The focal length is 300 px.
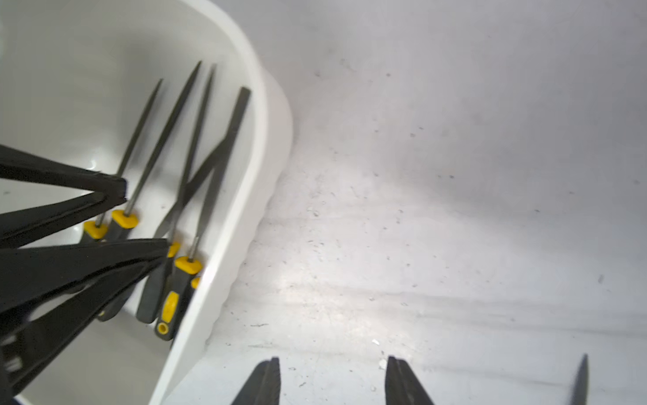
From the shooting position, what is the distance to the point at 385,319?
7.45 inches

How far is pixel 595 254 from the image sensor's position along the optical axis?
0.509 feet

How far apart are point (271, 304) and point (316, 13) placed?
0.179 meters

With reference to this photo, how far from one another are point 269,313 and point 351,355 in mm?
63

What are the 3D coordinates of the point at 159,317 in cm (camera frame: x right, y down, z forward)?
(-12.1, 7.9, 22.3)

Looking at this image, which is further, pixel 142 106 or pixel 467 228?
pixel 142 106

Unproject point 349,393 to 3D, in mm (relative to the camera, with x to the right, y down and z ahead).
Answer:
(18, 122, 202)

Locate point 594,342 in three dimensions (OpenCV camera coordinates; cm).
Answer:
(15.2, 7.3, 15.9)

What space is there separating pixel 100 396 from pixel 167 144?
165 millimetres

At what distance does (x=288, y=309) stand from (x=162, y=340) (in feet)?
0.363

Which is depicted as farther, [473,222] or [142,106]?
[142,106]

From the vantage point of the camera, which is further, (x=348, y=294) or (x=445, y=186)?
(x=348, y=294)

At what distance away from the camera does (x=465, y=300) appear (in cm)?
17.5

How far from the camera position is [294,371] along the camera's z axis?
211 mm

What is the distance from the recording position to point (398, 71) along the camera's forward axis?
172 mm

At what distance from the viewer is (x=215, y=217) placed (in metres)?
0.212

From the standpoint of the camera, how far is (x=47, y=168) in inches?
5.75

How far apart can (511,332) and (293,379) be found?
0.480 feet

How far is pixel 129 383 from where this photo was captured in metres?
0.215

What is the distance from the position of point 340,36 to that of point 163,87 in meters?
0.127

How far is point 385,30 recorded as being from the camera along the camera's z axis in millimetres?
172
